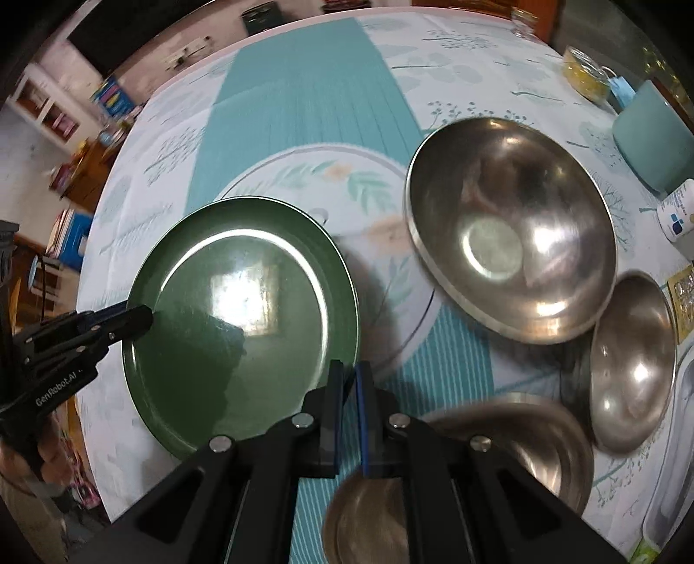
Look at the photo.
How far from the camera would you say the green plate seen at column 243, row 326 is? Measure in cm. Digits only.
15.8
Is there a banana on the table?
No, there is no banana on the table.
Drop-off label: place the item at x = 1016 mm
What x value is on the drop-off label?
1016 mm
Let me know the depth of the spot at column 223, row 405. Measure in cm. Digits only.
14.3
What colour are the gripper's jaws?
Black
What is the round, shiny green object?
It is a plate.
